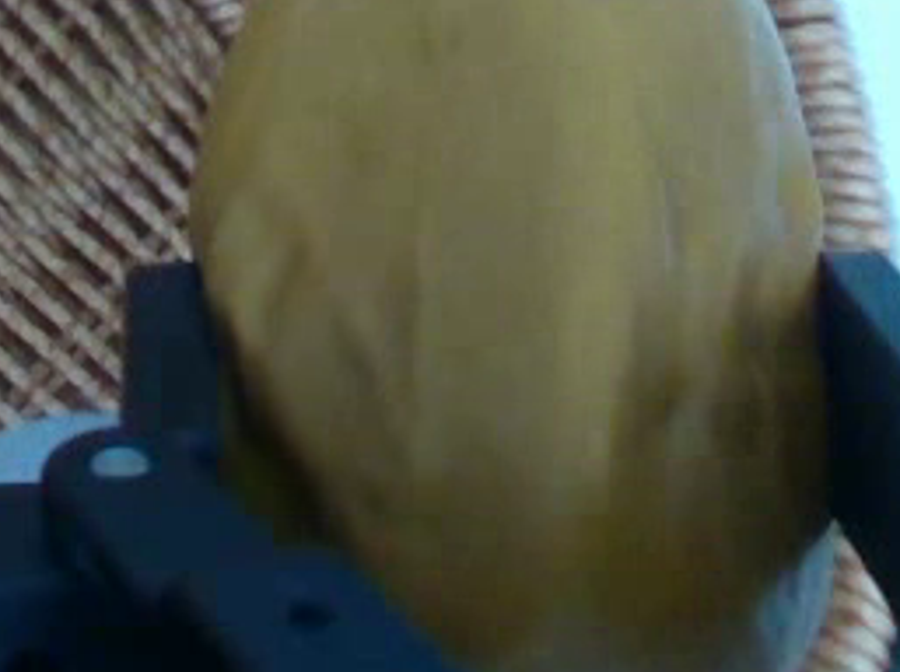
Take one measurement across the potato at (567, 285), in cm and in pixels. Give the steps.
True span ≈ 5.1 cm
Opposite edges: (206, 296), (815, 278)
Span in the image = √((815 - 206)² + (296 - 278)²) = 609 px
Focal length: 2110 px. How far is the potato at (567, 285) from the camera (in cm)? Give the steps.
Depth = focal length × true span / span in the image = 2110 × 5.1 / 609 = 17.7 cm
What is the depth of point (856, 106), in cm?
25.3
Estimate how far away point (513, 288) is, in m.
0.165
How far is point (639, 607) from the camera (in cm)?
16.4
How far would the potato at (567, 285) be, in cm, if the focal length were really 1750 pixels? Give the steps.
Depth = focal length × true span / span in the image = 1750 × 5.1 / 609 = 14.7 cm
